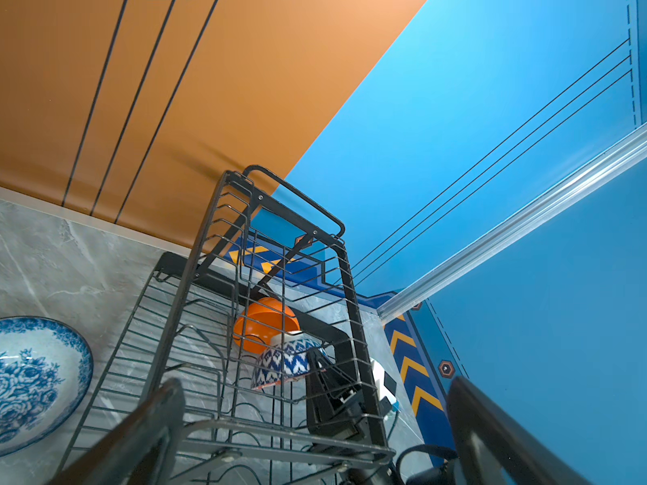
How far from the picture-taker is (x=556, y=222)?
0.693m

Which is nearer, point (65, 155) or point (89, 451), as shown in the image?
point (89, 451)

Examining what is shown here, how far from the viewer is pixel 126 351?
36.5 centimetres

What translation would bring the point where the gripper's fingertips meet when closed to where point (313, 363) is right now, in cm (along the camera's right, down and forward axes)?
(-1.0, 9.1, 24.7)

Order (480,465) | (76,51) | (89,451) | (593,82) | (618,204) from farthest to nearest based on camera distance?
(618,204) > (593,82) > (76,51) > (480,465) > (89,451)

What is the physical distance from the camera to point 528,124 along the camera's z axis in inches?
20.99

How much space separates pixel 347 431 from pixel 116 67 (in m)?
0.472

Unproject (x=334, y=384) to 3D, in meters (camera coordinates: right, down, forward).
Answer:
(0.013, 0.160, 0.332)

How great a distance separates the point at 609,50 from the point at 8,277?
939 mm

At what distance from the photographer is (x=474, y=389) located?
88 millimetres

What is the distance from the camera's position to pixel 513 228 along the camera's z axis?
0.727 m

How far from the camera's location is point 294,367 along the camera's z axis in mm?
336

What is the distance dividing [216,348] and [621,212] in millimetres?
880

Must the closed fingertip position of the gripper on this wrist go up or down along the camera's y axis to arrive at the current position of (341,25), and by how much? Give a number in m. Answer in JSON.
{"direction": "up", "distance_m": 0.313}

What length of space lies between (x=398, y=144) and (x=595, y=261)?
527 mm

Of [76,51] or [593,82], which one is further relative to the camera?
[593,82]

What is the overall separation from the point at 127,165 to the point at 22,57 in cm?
14.9

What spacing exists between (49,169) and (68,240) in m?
0.102

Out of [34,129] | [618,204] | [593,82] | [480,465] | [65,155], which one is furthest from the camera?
[618,204]

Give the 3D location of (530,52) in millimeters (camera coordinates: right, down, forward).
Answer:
(329, -282, 433)

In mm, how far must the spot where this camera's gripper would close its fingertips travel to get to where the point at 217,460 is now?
124

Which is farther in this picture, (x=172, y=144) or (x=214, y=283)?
(x=214, y=283)

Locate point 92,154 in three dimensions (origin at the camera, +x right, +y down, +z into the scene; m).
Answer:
(-0.339, -0.121, 0.391)

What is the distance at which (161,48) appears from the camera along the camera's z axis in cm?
32.3

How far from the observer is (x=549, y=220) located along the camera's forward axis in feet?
2.307

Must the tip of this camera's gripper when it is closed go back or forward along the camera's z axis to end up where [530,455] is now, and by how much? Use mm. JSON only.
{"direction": "back", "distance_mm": 29}

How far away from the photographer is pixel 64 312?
343mm
